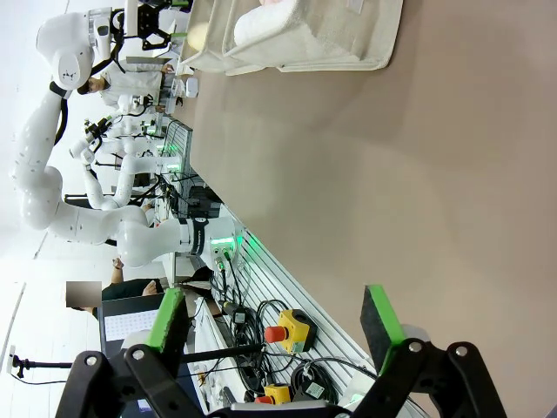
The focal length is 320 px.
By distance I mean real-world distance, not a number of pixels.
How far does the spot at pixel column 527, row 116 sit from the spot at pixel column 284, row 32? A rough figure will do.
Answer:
10 inches.
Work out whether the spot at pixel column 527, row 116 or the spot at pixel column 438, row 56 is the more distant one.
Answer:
The spot at pixel column 438, row 56.
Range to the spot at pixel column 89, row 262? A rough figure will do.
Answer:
143 inches.
